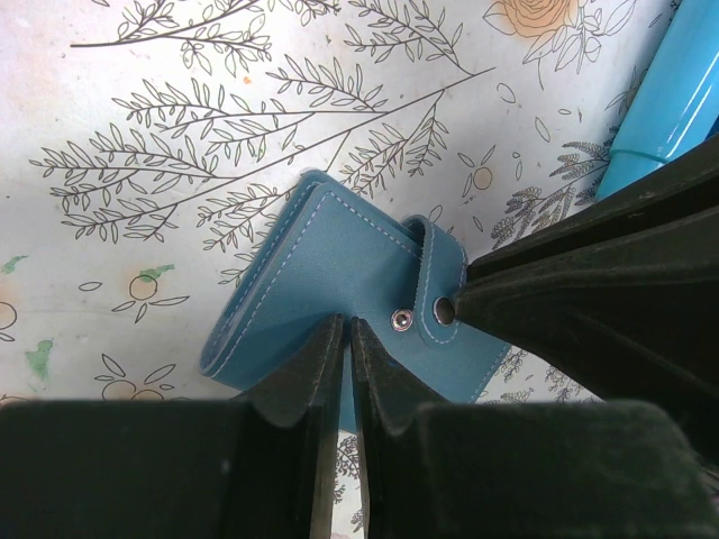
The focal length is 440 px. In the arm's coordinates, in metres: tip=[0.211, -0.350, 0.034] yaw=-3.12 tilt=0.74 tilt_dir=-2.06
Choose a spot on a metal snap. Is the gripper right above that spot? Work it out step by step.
Metal snap: at (402, 317)
Going straight down, the gripper lands at: (345, 326)
Offset right in the picture ≈ 0.022 m
Offset up in the picture ≈ 0.001 m
Picture right, in the arm's axes = (cos(yaw), sin(yaw)) = (cos(-3.12), sin(-3.12)) = (-1.000, -0.022)
Picture up, in the arm's axes = (-sin(yaw), cos(yaw)) = (0.022, -1.000)
Move = offset right × picture right + offset up × picture up = 0.022 × (-1.000, -0.022) + 0.001 × (0.022, -1.000) = (-0.022, -0.001) m
Goal = tip + move = (0.211, -0.350) + (-0.022, -0.001) = (0.189, -0.351) m
Distance to move = √((-0.022)² + (-0.001)²) = 0.022 m
Lined up (within 0.02 m)? 0.022 ≥ 0.02, so no
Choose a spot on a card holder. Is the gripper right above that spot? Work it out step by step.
Card holder: at (335, 255)
Going straight down, the gripper lands at: (345, 326)
Offset right in the picture ≈ -0.003 m
Offset up in the picture ≈ 0.024 m
Picture right, in the arm's axes = (cos(yaw), sin(yaw)) = (cos(-3.12), sin(-3.12)) = (-1.000, -0.022)
Picture up, in the arm's axes = (-sin(yaw), cos(yaw)) = (0.022, -1.000)
Move = offset right × picture right + offset up × picture up = -0.003 × (-1.000, -0.022) + 0.024 × (0.022, -1.000) = (0.004, -0.024) m
Goal = tip + move = (0.211, -0.350) + (0.004, -0.024) = (0.215, -0.374) m
Distance to move = √(0.004² + (-0.024)²) = 0.024 m
Lined up (within 0.02 m)? 0.024 ≥ 0.02, so no
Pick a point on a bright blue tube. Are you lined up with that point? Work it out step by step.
Bright blue tube: at (672, 112)
Going straight down, the gripper lands at: (345, 326)
Offset right in the picture ≈ 0.138 m
Offset up in the picture ≈ 0.075 m
Picture right, in the arm's axes = (cos(yaw), sin(yaw)) = (cos(-3.12), sin(-3.12)) = (-1.000, -0.022)
Picture up, in the arm's axes = (-sin(yaw), cos(yaw)) = (0.022, -1.000)
Move = offset right × picture right + offset up × picture up = 0.138 × (-1.000, -0.022) + 0.075 × (0.022, -1.000) = (-0.136, -0.078) m
Goal = tip + move = (0.211, -0.350) + (-0.136, -0.078) = (0.075, -0.428) m
Distance to move = √((-0.136)² + (-0.078)²) = 0.157 m
Lined up (within 0.02 m)? 0.157 ≥ 0.02, so no
